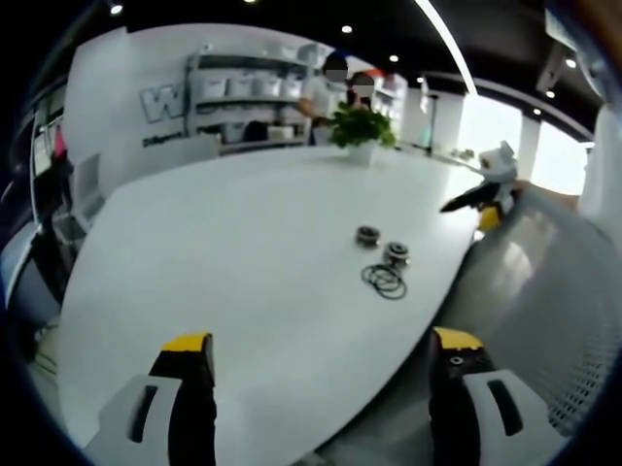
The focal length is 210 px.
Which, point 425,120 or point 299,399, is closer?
point 299,399

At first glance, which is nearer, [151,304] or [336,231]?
[151,304]

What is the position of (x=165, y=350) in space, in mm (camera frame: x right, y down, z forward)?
(-75, 55, 70)

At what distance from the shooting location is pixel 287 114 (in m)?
2.650

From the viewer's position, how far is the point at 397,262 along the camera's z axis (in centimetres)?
28.2

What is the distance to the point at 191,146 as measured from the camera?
1006mm

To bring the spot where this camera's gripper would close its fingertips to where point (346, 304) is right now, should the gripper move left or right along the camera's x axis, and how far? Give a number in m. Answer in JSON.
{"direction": "right", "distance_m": 0.029}

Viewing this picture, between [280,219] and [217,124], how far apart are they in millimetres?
2531

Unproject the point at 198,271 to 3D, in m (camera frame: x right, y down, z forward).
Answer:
(-0.165, 0.045, 0.252)

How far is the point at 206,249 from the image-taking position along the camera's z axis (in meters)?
0.298

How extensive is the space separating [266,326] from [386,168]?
36.52 inches

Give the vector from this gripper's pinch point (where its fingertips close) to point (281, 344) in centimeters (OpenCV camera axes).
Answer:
(-3.8, 4.2, 6.2)

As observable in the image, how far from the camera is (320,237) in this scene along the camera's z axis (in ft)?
1.131

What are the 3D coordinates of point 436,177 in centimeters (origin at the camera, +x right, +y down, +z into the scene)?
(62.0, -32.2, 91.4)

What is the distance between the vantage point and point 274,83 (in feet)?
5.935

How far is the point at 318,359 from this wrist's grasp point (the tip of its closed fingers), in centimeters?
7.3

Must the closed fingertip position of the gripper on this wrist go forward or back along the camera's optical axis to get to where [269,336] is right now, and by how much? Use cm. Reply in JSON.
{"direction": "forward", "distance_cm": 6.8}

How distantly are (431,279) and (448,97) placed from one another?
561.2 cm

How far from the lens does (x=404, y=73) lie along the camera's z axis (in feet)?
11.312

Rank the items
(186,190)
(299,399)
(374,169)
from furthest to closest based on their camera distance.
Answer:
(374,169)
(186,190)
(299,399)

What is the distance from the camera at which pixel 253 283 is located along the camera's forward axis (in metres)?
0.244

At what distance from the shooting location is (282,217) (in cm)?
40.0

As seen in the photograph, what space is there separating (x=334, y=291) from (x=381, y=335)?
0.256 feet

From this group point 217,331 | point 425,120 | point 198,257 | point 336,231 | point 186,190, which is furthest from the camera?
point 425,120

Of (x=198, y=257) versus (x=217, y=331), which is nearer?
(x=217, y=331)

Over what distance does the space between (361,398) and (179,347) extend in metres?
0.144

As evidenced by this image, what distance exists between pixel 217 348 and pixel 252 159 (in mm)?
946
